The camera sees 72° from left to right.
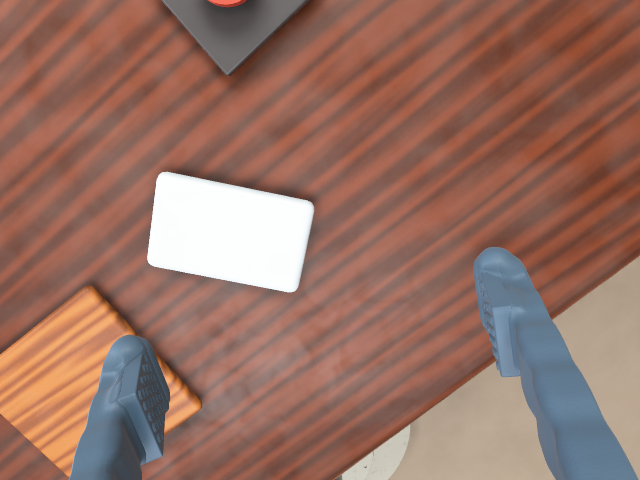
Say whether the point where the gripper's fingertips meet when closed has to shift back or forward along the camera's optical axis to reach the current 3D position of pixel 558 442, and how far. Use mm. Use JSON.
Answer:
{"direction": "back", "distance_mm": 87}

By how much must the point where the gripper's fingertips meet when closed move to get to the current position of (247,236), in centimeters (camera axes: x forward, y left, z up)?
(15.9, 5.4, 3.7)

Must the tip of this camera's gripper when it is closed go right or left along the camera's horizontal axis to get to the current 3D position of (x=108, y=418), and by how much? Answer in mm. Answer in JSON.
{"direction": "left", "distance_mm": 61}

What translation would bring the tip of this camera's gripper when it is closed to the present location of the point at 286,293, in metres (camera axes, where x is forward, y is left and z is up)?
(0.185, 0.026, -0.010)

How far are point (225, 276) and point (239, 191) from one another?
2.65 inches

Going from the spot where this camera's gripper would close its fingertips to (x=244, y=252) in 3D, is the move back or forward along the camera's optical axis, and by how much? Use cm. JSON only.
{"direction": "forward", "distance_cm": 16.2}

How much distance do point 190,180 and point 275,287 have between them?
0.338ft

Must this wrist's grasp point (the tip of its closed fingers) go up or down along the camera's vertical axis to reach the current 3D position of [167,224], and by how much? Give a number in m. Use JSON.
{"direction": "up", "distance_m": 0.046}

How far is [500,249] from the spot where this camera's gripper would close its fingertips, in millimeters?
74

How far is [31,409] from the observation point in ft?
1.212

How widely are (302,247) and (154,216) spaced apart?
0.113 metres

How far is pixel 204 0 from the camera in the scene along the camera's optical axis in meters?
0.297

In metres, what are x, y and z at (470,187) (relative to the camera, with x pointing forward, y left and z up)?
(0.339, -0.116, 0.041)

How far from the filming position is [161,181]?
1.059 ft

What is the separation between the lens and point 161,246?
0.334 metres

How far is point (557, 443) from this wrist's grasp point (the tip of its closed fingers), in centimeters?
10.0

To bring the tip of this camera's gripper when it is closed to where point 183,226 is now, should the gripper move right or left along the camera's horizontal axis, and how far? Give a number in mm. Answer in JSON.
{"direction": "left", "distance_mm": 101}

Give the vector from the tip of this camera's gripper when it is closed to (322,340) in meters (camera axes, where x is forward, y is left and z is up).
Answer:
(0.195, -0.003, -0.050)

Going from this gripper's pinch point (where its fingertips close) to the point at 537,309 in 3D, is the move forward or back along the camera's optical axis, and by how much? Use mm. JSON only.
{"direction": "back", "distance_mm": 45}

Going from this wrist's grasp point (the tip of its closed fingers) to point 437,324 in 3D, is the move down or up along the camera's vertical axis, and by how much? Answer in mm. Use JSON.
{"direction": "down", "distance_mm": 36}
